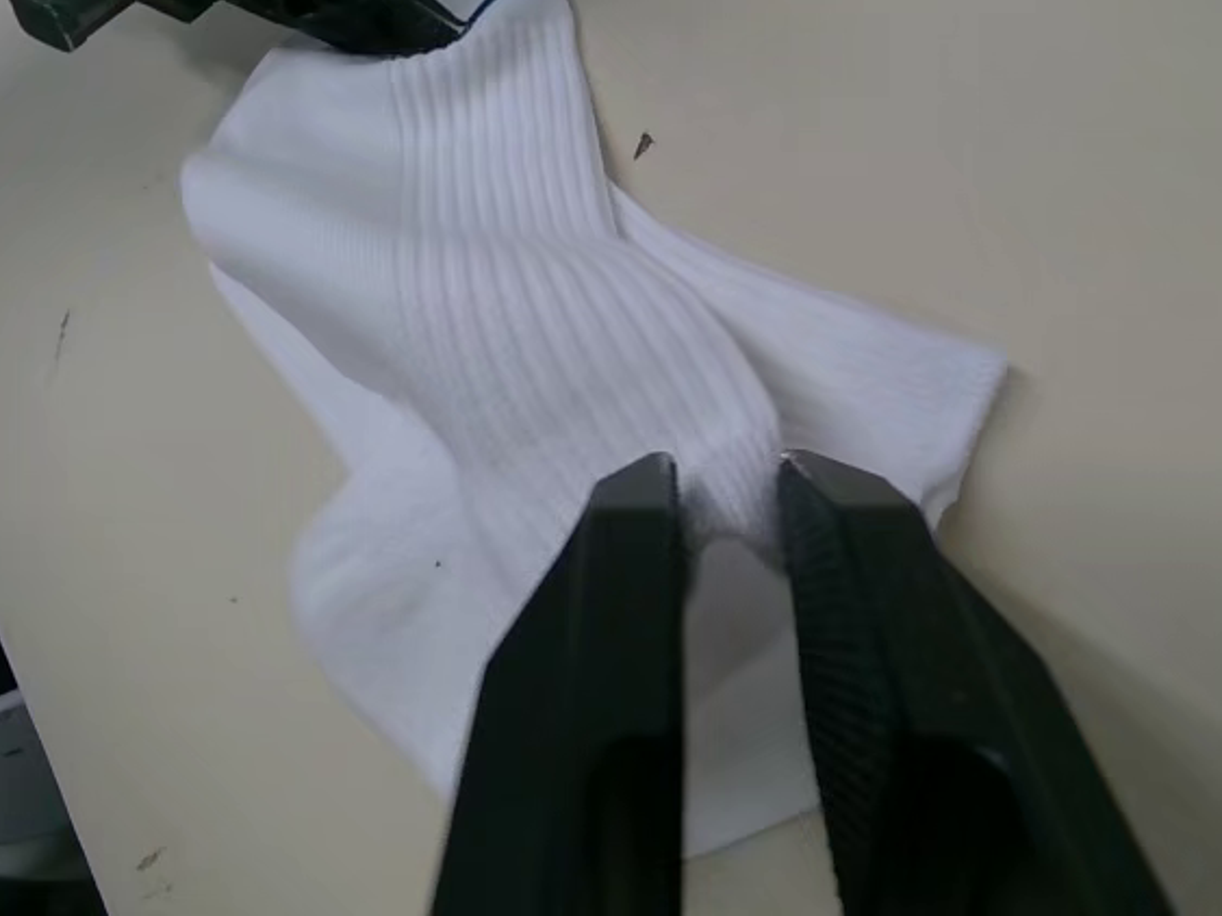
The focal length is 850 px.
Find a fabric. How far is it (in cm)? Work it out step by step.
Position in the image: (493, 331)
Opposite edges: (330, 676), (702, 243)
Size in pixels = √((702 - 330)² + (676 - 243)²) = 571 px
True size ≈ 9.7 cm
Depth = focal length × true size / size in pixels = 850 × 9.7 / 571 = 14.4 cm
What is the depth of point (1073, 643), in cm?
11.6
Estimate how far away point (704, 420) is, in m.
0.114
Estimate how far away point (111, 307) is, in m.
0.224
